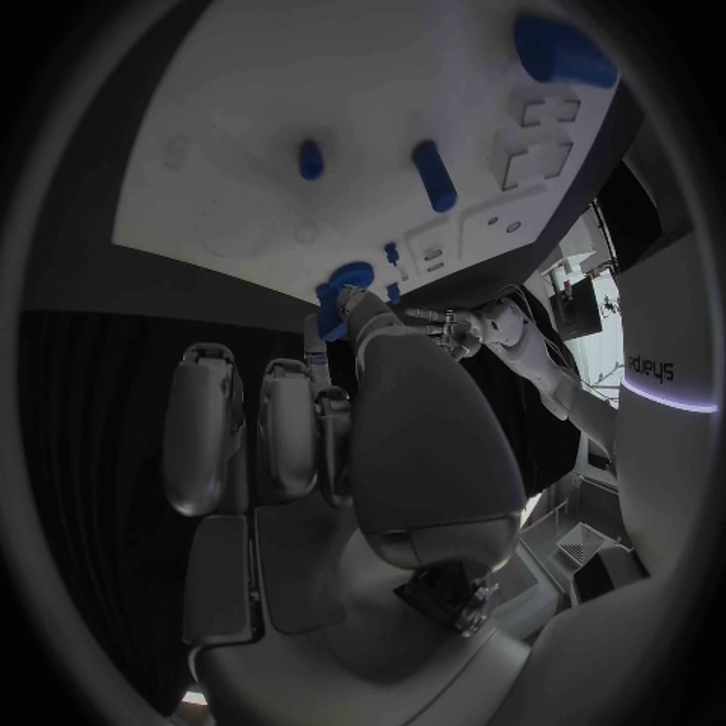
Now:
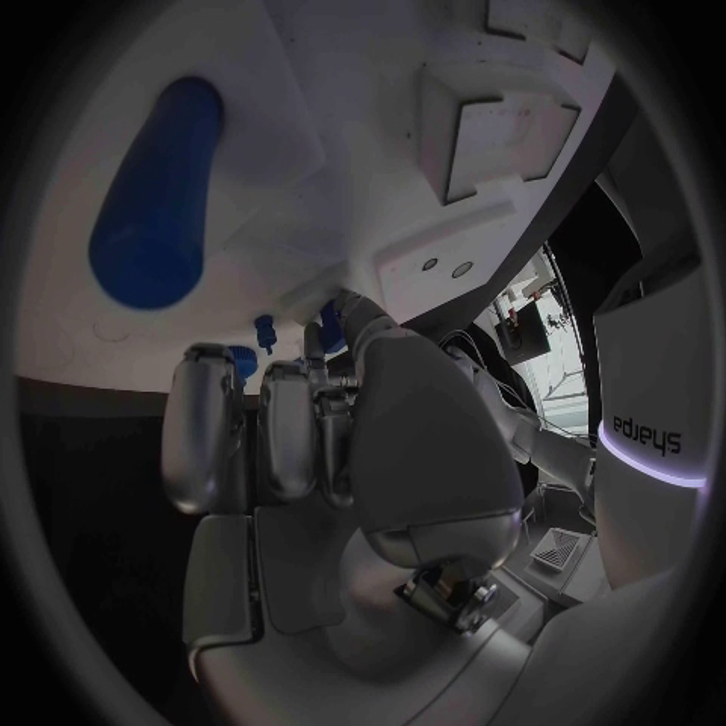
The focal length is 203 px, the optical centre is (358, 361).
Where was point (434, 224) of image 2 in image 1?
[496, 197]
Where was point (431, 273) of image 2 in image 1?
[493, 227]
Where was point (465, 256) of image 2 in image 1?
[515, 218]
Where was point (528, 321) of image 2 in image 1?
[583, 297]
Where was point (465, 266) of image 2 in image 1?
[515, 225]
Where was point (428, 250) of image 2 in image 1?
[492, 212]
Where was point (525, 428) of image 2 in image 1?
[566, 386]
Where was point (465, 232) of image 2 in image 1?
[514, 203]
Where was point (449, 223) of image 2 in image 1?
[505, 197]
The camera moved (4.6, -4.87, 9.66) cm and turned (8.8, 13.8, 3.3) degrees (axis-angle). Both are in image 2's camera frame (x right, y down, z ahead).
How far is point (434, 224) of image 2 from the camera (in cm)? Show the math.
Same point in image 1: (496, 197)
Lens distortion: too large to triangulate
Depth by eye ≈ 11.2 cm
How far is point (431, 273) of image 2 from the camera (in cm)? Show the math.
Same point in image 1: (493, 227)
Lens distortion: too large to triangulate
Depth by eye ≈ 15.9 cm
